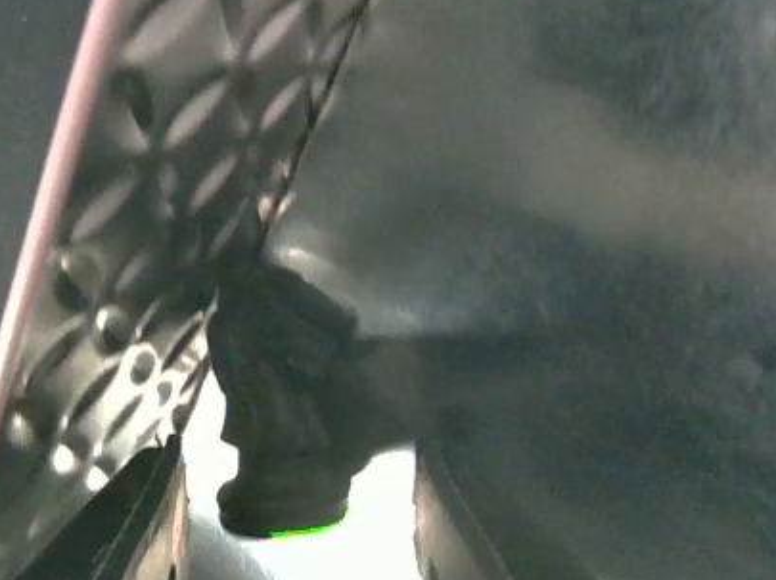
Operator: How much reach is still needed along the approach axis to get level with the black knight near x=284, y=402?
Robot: 7 mm
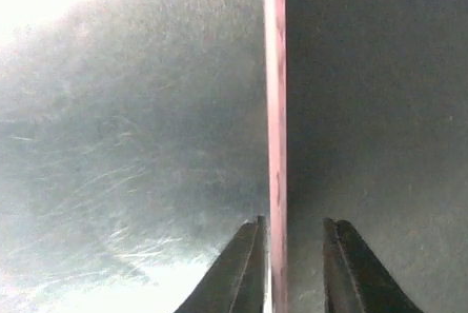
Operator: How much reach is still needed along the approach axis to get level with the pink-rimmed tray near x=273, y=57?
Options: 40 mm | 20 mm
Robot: 40 mm
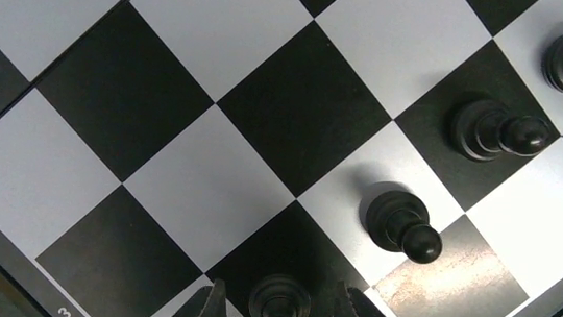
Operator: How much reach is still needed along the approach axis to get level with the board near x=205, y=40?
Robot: 30 mm
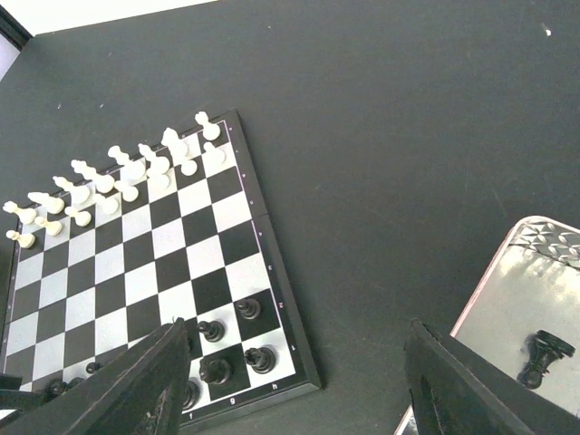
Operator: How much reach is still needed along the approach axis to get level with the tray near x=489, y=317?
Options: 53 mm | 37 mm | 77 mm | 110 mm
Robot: 110 mm
